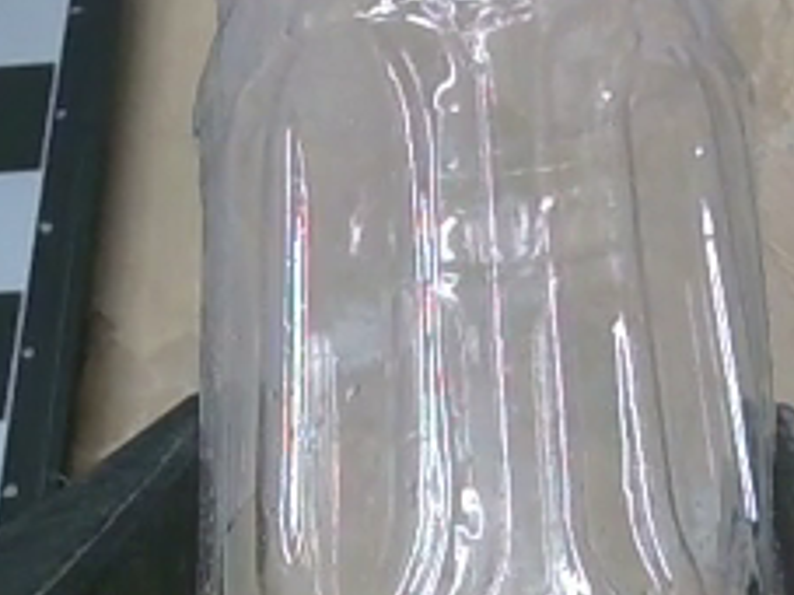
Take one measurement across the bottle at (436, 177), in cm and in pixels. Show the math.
Actual span ≈ 5.4 cm
Endpoints: (203, 195), (747, 155)
Apparent span = √((747 - 203)² + (195 - 155)²) = 545 px
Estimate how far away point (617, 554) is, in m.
0.117
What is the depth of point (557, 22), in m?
0.135
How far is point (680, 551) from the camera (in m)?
0.118
